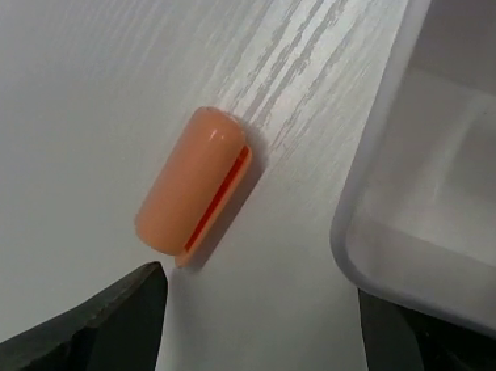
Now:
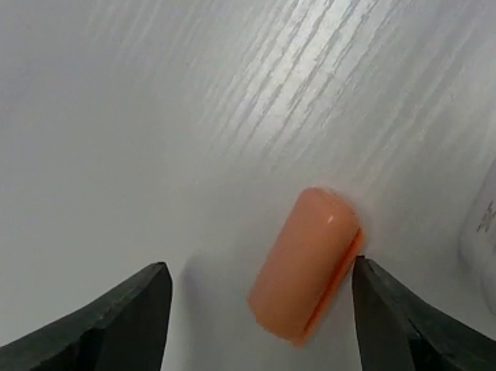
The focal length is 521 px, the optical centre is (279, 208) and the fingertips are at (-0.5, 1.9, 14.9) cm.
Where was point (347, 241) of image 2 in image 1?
[232, 158]
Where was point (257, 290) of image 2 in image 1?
[148, 211]
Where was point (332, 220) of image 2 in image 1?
[216, 135]
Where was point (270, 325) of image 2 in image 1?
[157, 244]
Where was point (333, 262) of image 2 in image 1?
[220, 178]
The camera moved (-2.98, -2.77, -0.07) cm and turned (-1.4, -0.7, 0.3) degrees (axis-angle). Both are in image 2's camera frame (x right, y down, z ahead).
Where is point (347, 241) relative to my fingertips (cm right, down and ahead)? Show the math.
Match in image 1: (232, 158)
Lens distortion: small
Without the rotation = (232, 158) rotated by (1.4, 0.7, -0.3) degrees = (238, 145)
Disparity in x = 238 − 347 = -109 px
Pixels from centre = 238 − 279 = -41 px
Depth = (focal length × move right − pixels from centre × move ahead) ÷ disparity = (521 × (-2.98) − (-41) × (-0.07)) ÷ (-109) = (-1552.58 − 2.87) ÷ (-109) = -1555.45 ÷ (-109) = 14.3 cm
Right of the camera = (x − centre x) × depth ÷ focal length = (347 − 279) × 14.3 ÷ 521 = 1.9 cm
Down from the camera = (y − centre y) × depth ÷ focal length = (241 − 208) × 14.3 ÷ 521 = 0.9 cm
Offset = (right, down, depth) − fingertips = (1.9, 0.9, 14.3) − (-0.5, 1.9, 14.9) = (2.4, -1.0, -0.6) cm
Between the fingers? maybe
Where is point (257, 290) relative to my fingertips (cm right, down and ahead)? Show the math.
Match in image 1: (148, 211)
Lens distortion: small
Without the rotation = (148, 211) rotated by (1.4, 0.7, -0.3) degrees = (155, 199)
Disparity in x = 155 − 257 = -102 px
Pixels from centre = 155 − 279 = -124 px
Depth = (focal length × move right − pixels from centre × move ahead) ÷ disparity = (521 × (-2.98) − (-124) × (-0.07)) ÷ (-102) = (-1552.58 − 8.68) ÷ (-102) = -1561.26 ÷ (-102) = 15.3 cm
Right of the camera = (x − centre x) × depth ÷ focal length = (257 − 279) × 15.3 ÷ 521 = -0.6 cm
Down from the camera = (y − centre y) × depth ÷ focal length = (290 − 208) × 15.3 ÷ 521 = 2.4 cm
Offset = (right, down, depth) − fingertips = (-0.6, 2.4, 15.3) − (-0.5, 1.9, 14.9) = (-0.1, 0.5, 0.4) cm
Between the fingers? yes
